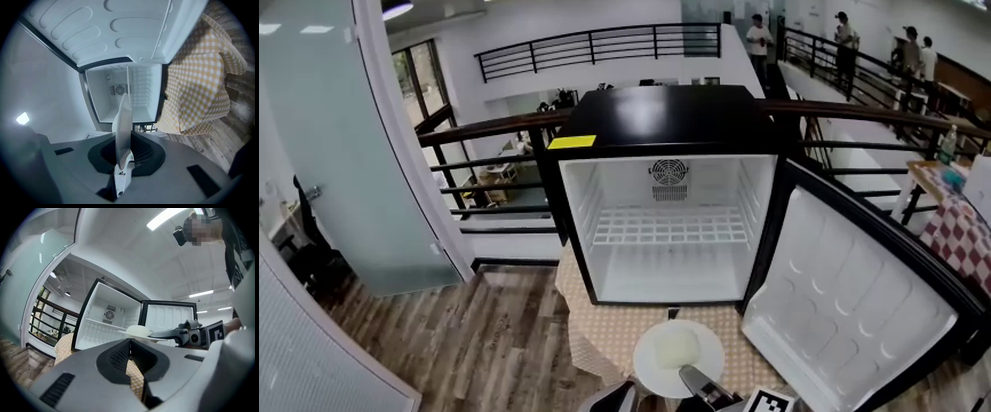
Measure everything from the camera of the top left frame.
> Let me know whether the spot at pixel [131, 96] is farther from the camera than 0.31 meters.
yes
